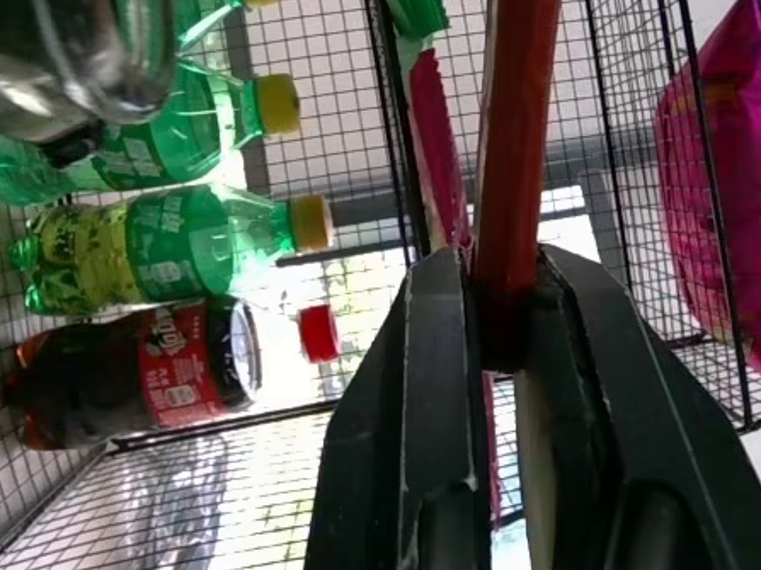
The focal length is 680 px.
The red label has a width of 34 millimeters.
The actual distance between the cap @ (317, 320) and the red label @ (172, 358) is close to 71 millimeters.
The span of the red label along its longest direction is 57 millimeters.
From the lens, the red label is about 324 millimeters away.
